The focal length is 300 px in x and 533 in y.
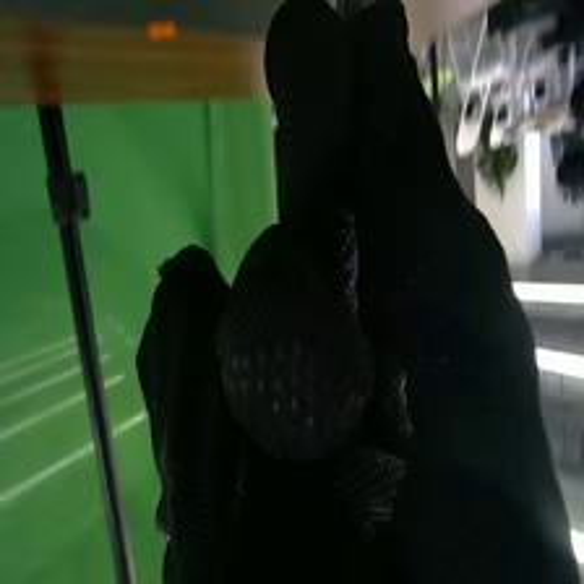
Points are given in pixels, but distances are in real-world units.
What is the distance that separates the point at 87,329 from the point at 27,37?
17.6 cm

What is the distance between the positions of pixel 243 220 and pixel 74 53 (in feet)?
3.757

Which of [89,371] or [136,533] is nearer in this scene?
[89,371]

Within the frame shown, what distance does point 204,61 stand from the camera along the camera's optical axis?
1.046 feet

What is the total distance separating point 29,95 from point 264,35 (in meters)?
0.232

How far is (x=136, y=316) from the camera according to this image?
42.26 inches

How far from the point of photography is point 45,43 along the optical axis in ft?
0.759

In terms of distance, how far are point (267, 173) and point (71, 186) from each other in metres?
1.186

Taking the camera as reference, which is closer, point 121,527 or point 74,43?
point 74,43

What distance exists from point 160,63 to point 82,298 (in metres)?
0.171

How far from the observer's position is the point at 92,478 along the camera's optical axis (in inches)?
38.02

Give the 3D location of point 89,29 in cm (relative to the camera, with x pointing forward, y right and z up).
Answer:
(23.2, -16.3, 11.6)

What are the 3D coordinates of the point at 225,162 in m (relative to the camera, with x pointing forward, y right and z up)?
(1.344, -0.316, 0.326)

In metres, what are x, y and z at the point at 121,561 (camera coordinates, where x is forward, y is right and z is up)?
(0.352, -0.209, -0.185)

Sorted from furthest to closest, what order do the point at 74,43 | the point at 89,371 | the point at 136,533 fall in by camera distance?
the point at 136,533 > the point at 89,371 > the point at 74,43

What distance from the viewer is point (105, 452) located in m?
0.347

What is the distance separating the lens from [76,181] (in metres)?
0.330

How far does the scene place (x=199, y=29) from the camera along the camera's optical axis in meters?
0.272

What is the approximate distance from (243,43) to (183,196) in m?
0.991

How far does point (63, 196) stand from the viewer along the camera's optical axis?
31.5 cm

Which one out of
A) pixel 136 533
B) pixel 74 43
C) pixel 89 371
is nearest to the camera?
pixel 74 43

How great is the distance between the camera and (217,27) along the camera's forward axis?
278 mm

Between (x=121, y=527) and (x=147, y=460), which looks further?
(x=147, y=460)
